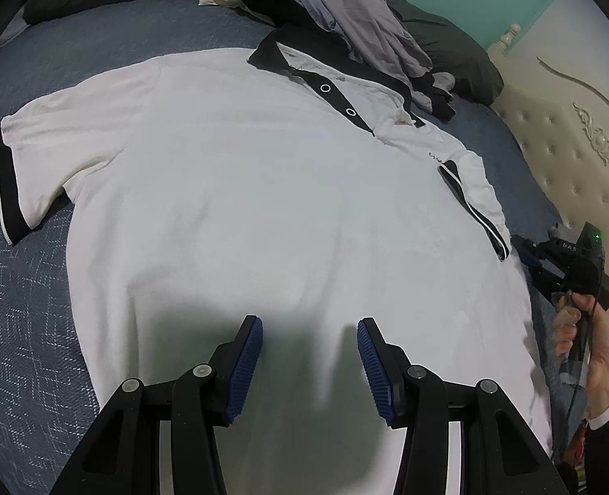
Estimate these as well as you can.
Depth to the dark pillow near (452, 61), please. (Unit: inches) 24.0 in.
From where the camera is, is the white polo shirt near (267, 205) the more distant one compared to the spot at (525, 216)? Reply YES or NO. NO.
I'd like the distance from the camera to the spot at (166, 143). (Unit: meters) 0.137 m.
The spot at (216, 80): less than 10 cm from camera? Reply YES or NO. NO.
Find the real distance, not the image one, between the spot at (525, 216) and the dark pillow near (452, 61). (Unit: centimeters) 62.6 cm.
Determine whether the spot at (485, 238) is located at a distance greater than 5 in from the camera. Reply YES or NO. YES.
